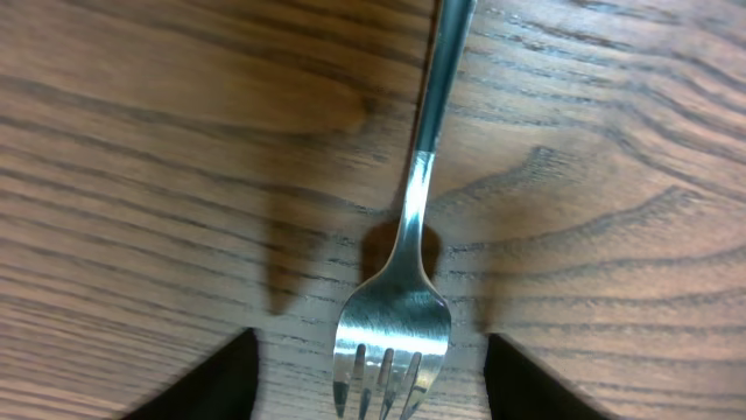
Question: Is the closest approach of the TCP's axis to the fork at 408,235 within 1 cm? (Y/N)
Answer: N

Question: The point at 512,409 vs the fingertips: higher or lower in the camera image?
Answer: lower

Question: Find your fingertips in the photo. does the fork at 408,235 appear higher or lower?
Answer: higher

